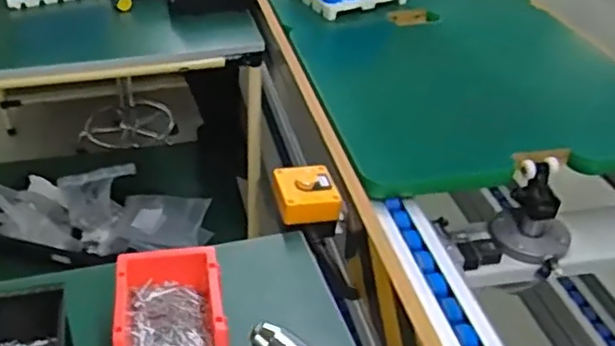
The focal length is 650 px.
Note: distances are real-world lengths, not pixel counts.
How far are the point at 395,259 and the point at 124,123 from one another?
1.903 meters

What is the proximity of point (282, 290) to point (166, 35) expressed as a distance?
0.882 m

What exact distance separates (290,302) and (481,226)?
1.288 ft

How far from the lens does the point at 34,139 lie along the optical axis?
106.42 inches

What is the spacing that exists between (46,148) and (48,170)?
821 mm

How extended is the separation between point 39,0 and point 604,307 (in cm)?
141.9

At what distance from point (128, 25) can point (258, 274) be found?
0.912 meters

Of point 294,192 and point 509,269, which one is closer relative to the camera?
point 294,192

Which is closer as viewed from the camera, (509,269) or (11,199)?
(509,269)

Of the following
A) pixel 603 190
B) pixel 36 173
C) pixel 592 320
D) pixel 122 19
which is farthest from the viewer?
pixel 36 173

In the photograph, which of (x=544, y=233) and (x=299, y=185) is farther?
(x=544, y=233)

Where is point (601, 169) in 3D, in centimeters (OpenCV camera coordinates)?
(42.6, -0.5, 104.5)

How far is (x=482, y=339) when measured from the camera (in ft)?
2.482

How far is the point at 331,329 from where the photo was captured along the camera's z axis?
762mm

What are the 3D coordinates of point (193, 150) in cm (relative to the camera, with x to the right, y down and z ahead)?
(-39.0, -7.7, 220.7)

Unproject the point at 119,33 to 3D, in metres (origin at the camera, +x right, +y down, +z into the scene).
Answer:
(-0.449, -0.335, 1.522)

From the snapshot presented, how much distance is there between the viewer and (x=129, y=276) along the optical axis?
708mm

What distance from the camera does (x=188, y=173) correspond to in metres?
2.178

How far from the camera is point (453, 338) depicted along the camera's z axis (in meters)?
0.721

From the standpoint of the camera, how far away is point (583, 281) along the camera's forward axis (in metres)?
1.412

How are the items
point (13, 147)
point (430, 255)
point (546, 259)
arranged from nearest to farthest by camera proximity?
point (430, 255) < point (546, 259) < point (13, 147)

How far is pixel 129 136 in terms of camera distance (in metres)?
2.505

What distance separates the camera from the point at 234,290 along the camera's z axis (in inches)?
33.25
